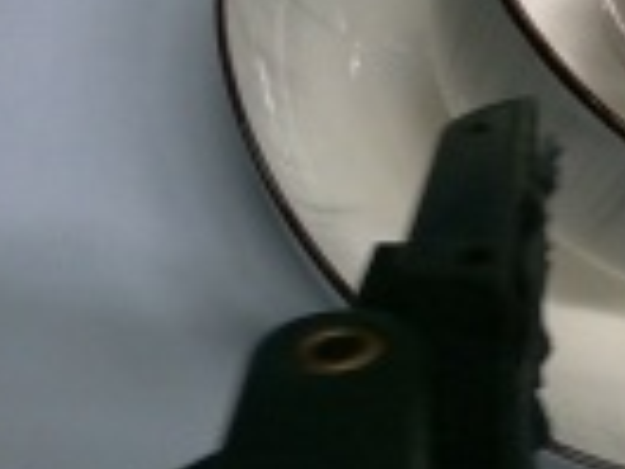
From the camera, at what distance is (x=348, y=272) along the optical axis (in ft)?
0.587

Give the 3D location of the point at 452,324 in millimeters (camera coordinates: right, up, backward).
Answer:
(11, -7, -78)

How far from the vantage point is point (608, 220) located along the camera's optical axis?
163mm

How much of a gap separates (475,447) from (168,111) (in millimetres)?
142

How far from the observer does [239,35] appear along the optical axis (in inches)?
7.77

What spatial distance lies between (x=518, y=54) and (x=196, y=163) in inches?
2.91

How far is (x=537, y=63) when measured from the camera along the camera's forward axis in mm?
152

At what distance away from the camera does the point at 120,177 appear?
200mm

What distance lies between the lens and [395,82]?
0.223 metres

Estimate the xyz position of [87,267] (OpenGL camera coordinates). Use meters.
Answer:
(-0.037, -0.005, -0.190)

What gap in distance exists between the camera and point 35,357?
0.591 feet

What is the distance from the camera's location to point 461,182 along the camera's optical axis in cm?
9.2

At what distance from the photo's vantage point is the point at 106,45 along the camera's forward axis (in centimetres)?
21.5

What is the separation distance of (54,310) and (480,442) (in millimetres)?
119

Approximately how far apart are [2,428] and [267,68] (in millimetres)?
77

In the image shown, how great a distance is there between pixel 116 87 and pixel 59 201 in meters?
0.027

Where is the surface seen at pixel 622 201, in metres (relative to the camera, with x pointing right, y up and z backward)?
(0.049, 0.005, -0.157)

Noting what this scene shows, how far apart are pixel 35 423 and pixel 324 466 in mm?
120
